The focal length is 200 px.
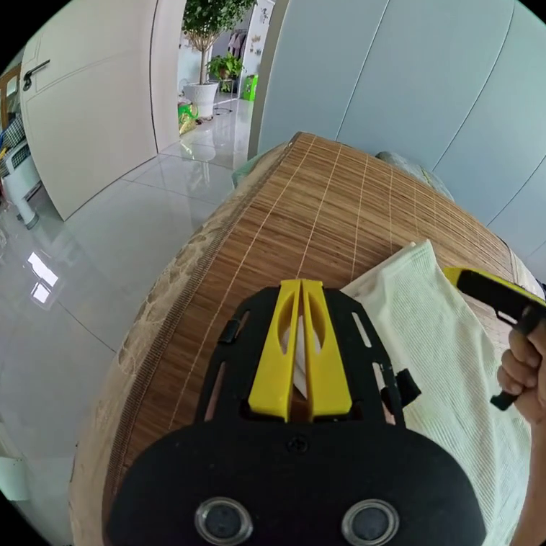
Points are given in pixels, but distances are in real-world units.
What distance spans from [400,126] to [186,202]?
1.515 metres

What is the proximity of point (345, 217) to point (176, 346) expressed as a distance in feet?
1.185

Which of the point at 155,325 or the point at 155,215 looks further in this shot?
the point at 155,215

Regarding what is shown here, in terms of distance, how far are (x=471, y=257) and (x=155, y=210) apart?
1734 mm

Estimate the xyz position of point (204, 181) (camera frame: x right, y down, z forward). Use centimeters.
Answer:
(-59.2, -76.9, 158.4)

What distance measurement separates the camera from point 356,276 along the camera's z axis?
11.99 inches

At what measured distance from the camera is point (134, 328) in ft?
0.778

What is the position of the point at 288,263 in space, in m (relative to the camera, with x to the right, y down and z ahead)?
(0.022, -0.013, 0.298)

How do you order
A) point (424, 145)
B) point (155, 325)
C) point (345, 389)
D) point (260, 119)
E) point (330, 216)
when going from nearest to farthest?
point (345, 389), point (155, 325), point (330, 216), point (424, 145), point (260, 119)

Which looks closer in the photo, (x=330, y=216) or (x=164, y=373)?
(x=164, y=373)

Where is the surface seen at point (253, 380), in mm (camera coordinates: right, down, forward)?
(-8, 38, 67)

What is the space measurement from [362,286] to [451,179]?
133.4cm

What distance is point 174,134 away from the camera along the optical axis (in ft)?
5.976

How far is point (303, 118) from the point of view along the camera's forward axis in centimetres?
108.2

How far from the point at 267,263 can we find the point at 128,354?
22.5 cm

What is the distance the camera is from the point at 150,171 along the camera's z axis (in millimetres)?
1582

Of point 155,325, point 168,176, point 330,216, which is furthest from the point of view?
point 168,176

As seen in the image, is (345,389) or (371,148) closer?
(345,389)

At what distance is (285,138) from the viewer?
1226 millimetres

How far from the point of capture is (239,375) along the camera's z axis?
0.068 meters

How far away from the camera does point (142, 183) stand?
1.475 metres

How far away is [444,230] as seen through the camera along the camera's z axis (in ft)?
1.389

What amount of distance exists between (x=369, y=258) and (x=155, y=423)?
391 mm
